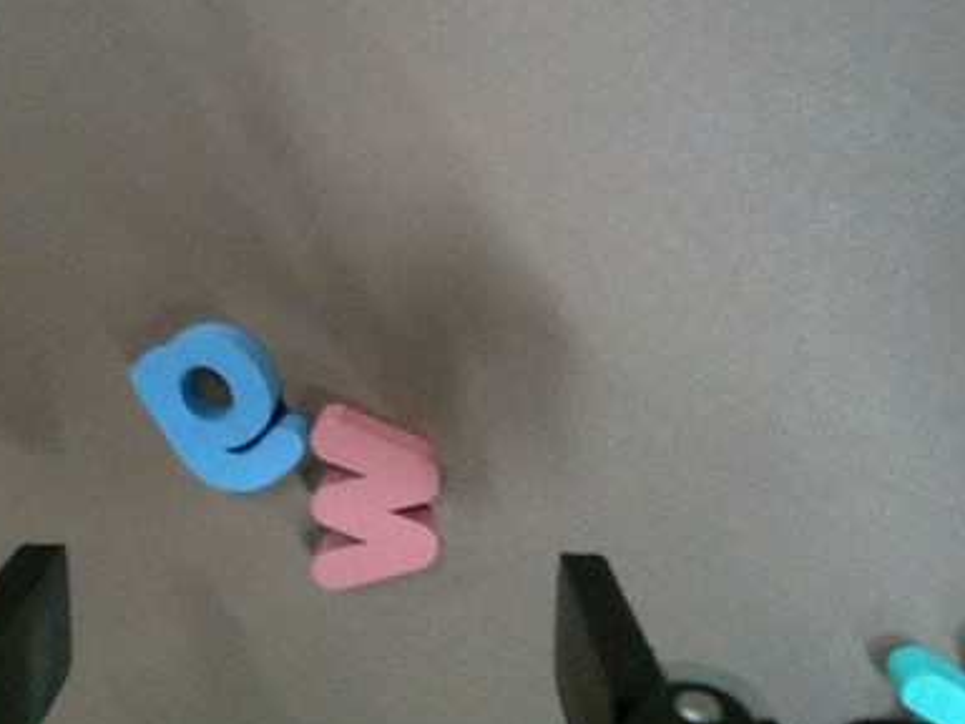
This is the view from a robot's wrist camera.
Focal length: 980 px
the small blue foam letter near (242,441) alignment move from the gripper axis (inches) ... left 0.6 and up 0.9
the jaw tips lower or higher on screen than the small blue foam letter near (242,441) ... lower
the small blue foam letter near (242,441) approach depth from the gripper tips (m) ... 0.021
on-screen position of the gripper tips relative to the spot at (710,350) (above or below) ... below
